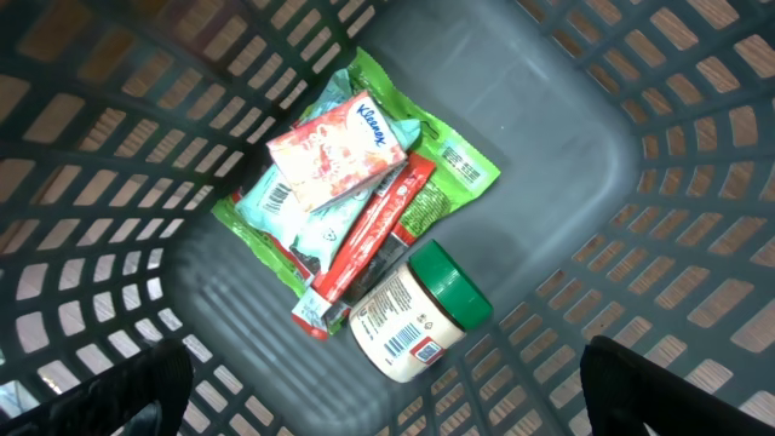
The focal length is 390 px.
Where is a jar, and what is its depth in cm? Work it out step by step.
Pixel: (413, 316)
Opposite edges: (367, 357), (465, 273)
Apparent span = √((465 - 367)² + (357 - 273)²) = 129 px
True span ≈ 8.5 cm
Distance from the camera = focal length · true span / apparent span = 390 · 8.5 / 129 = 25.7 cm
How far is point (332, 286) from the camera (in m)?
0.281
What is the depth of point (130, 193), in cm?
23.6
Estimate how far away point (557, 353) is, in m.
0.219
